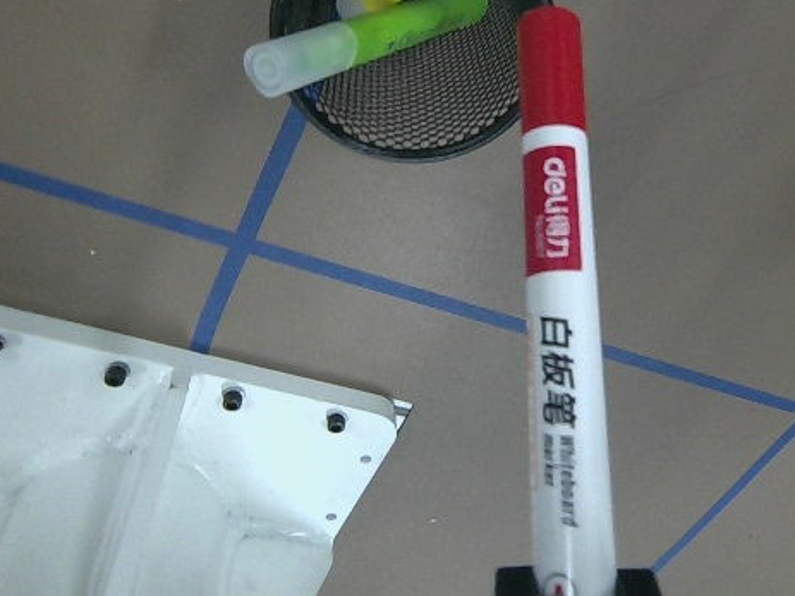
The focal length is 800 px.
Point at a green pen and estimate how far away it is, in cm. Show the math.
Pixel: (282, 64)
Opposite edges: (360, 16), (374, 59)
Size in the image = √((374 − 360)² + (59 − 16)²) = 45 px
True size ≈ 1.4 cm
Depth = focal length × true size / size in the image = 800 × 1.4 / 45 = 24.9 cm
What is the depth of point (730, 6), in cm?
36.7
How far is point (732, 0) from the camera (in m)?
0.37
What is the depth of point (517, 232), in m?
0.42
